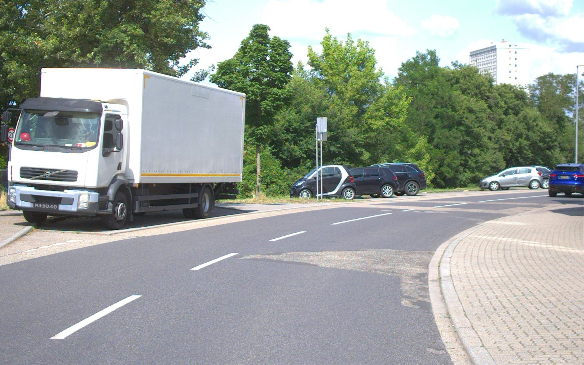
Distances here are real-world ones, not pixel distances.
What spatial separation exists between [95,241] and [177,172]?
4863mm

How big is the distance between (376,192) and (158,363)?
4010 centimetres

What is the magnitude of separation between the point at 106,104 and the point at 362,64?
149 ft

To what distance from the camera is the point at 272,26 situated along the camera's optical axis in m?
40.8

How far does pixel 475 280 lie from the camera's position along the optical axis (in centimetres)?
1485

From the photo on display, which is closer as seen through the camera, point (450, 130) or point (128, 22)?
point (128, 22)

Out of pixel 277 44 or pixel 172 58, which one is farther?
pixel 277 44

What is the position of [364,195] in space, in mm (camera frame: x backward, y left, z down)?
(-44488, -3164, 717)

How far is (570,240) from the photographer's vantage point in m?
21.8

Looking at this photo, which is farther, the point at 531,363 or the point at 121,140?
the point at 121,140

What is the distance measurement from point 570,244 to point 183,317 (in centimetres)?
1254

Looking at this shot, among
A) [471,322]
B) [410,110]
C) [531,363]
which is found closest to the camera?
[531,363]

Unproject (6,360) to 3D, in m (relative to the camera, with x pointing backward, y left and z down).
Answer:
(-8.03, 2.19, 1.39)

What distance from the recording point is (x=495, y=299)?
41.4 ft

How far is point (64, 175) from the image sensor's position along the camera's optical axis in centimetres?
2187

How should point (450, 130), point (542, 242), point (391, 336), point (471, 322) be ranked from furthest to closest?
point (450, 130) → point (542, 242) → point (471, 322) → point (391, 336)

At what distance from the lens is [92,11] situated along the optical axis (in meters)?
29.7

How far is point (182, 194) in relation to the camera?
27356 millimetres

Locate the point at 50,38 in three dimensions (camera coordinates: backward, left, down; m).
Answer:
(-25.50, 5.87, -3.40)

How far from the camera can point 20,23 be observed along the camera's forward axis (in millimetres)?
24626

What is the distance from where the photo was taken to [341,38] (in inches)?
2654

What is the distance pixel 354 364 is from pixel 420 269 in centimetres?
843

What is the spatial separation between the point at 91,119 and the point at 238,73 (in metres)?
18.8
